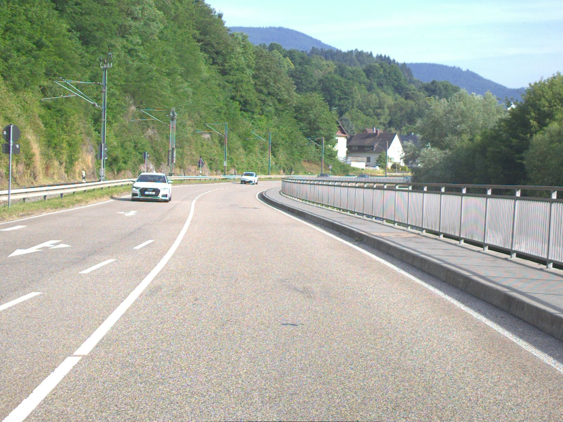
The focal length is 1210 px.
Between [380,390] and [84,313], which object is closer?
[380,390]

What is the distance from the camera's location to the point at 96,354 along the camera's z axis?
963 cm

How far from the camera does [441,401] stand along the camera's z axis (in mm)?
7827

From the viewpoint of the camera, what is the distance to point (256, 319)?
11855 mm

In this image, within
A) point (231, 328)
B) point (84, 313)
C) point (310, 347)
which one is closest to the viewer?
point (310, 347)

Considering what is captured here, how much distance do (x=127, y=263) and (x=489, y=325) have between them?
779 cm

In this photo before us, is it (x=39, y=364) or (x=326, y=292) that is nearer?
(x=39, y=364)

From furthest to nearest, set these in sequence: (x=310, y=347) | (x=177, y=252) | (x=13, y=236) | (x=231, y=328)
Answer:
(x=13, y=236) > (x=177, y=252) > (x=231, y=328) > (x=310, y=347)

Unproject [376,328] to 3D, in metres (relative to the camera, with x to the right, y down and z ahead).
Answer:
(0.90, 1.10, 11.34)

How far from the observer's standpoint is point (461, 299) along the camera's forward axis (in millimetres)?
13906

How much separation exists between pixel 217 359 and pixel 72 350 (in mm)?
1201

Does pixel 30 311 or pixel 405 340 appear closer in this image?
pixel 405 340

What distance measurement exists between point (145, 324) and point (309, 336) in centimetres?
168

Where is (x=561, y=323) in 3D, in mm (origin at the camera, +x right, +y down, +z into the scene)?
(2676, 1064, 11503)

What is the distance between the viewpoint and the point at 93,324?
444 inches

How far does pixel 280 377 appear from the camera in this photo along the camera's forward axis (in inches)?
340

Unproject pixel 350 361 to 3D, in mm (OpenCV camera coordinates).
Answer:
(537, 1166, 9399)

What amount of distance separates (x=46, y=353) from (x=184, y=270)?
7.47m

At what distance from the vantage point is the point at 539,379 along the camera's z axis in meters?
8.67

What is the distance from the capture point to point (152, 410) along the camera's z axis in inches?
291

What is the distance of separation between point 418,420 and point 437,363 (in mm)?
2241

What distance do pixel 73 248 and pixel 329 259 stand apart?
470 cm

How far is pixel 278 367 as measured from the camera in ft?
29.7
